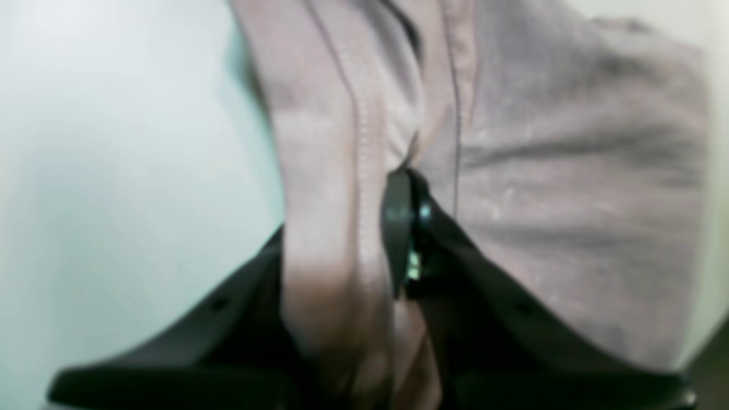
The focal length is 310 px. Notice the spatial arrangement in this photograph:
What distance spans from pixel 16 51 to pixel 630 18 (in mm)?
274

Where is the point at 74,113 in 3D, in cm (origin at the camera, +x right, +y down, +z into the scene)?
(-7.8, -2.5, 8.0)

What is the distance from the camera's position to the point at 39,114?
0.077m

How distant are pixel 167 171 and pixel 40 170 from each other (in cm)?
2.8

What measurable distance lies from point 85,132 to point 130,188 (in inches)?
0.69

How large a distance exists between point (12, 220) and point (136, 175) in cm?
3.0

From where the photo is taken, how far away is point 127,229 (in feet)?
0.286

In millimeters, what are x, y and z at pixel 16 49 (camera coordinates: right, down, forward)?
(-88, -39, 74)

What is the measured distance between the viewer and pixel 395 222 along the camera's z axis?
0.306ft

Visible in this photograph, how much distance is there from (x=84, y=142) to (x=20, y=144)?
14mm

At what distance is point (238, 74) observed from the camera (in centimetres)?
9.4

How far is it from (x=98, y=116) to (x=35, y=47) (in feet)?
0.067

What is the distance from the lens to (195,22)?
3.55 inches

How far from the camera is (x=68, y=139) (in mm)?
80

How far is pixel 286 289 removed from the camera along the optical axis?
0.079m

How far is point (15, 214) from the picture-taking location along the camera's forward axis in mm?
78

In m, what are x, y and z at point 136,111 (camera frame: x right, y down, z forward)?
(-0.066, -0.027, 0.086)

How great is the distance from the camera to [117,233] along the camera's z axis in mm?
86
